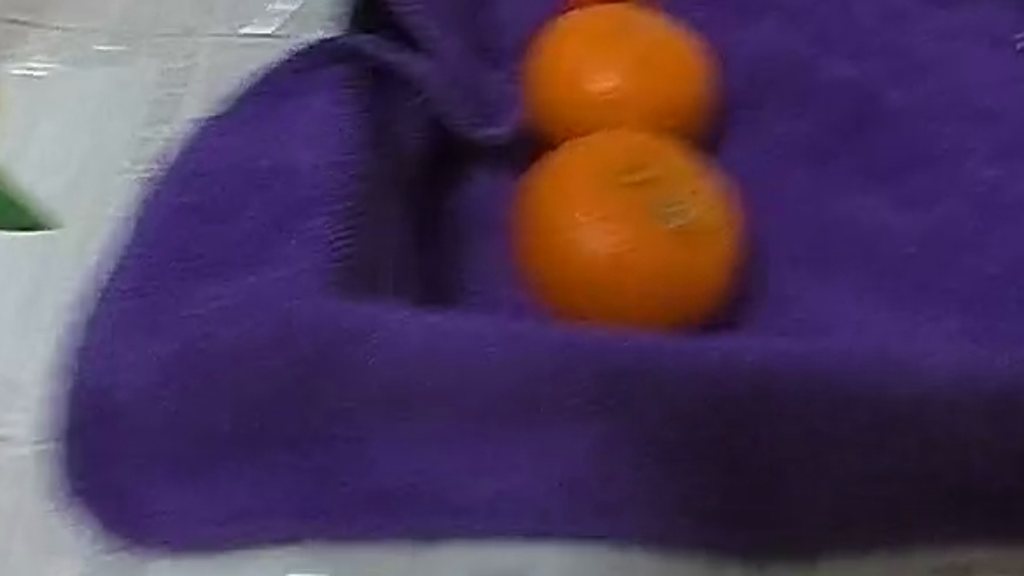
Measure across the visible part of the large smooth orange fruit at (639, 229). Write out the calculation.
Physical size ≈ 4.0 cm
Edges: (512, 229), (743, 229)
Apparent size = 743 - 512 = 231 px
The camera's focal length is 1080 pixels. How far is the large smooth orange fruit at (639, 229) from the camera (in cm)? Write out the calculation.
Distance from the camera = focal length × physical size / apparent size = 1080 × 4.0 / 231 = 18.7 cm
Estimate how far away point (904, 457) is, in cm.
17.3
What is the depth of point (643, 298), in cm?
18.1
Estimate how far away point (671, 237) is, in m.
0.182
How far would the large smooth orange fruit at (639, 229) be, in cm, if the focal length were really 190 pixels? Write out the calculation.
Distance from the camera = focal length × physical size / apparent size = 190 × 4.0 / 231 = 3.3 cm
